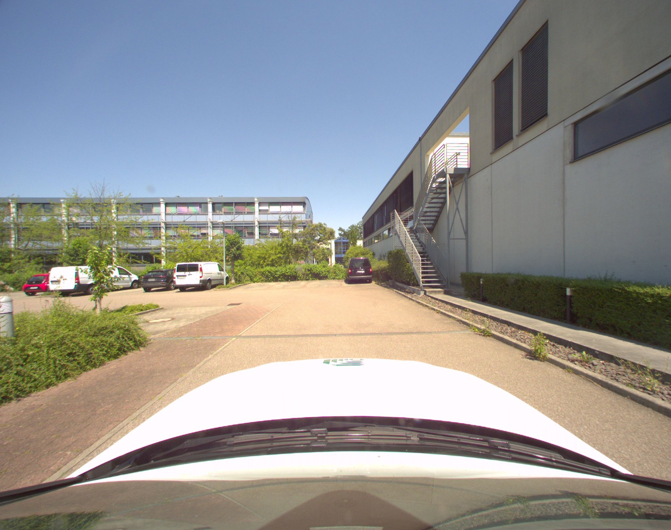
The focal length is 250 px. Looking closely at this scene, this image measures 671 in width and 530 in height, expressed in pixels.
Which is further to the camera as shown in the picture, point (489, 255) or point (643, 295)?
point (489, 255)

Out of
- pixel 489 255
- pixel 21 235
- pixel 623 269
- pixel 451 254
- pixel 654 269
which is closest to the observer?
pixel 654 269

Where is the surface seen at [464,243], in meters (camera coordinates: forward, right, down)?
(11.32, 5.60, -0.88)

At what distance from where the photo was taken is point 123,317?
16.6 ft

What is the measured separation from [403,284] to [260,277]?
43.0ft

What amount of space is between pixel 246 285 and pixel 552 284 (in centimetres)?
1838

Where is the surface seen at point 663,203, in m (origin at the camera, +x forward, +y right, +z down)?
(4.53, 5.83, -1.06)

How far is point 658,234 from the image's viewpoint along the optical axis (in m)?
4.63

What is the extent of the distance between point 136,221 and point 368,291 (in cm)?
2710

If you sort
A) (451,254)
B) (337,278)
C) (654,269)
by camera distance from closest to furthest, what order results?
(654,269) → (451,254) → (337,278)

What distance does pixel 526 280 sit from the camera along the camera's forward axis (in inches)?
244

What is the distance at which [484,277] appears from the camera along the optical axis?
307 inches

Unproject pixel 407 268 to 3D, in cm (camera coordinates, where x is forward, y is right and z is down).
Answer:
(1225, 330, 25)

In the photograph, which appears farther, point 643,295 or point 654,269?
point 654,269

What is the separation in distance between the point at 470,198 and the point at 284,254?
53.8 ft

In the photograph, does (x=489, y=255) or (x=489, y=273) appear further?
(x=489, y=255)

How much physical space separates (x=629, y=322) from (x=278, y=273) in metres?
19.9

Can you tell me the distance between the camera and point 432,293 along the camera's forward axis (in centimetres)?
1003

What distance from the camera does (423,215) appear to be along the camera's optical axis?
13.8m

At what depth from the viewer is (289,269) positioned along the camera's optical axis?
21.5 metres

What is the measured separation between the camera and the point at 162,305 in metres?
11.3

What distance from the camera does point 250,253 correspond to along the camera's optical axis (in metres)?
23.0

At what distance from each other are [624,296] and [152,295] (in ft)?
63.8
